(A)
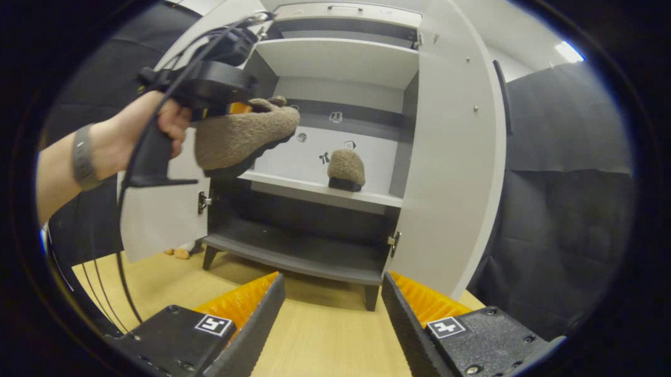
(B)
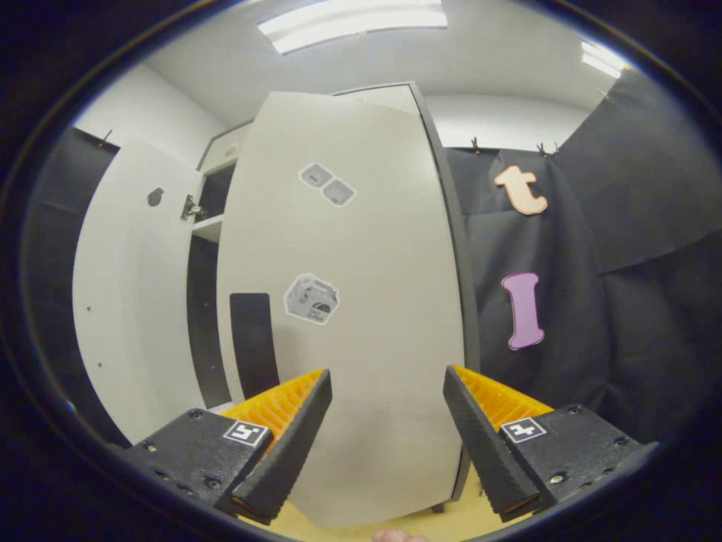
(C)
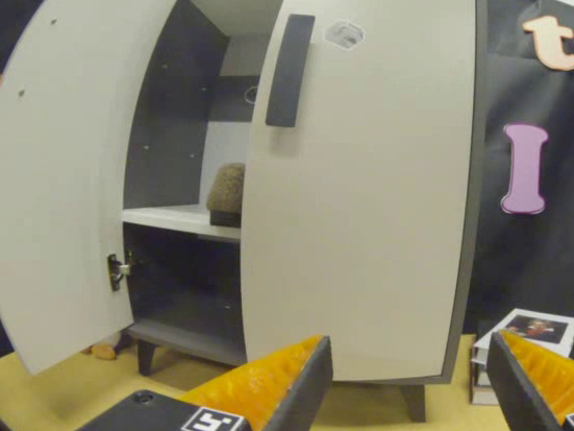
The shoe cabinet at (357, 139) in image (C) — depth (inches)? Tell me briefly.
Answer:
Looks like 14.0 inches.
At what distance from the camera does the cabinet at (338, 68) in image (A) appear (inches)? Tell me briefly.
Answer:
22.0 inches, roughly.
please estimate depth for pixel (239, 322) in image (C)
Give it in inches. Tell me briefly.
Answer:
21.0 inches, roughly.
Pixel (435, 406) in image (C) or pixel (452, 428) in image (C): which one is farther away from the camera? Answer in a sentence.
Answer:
My answer is pixel (435, 406) in image (C).
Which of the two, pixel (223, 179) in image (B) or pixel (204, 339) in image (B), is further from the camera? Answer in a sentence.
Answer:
Pixel (223, 179) in image (B), it's more distant.
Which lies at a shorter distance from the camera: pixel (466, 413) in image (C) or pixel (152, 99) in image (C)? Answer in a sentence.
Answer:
I'd say pixel (466, 413) in image (C).
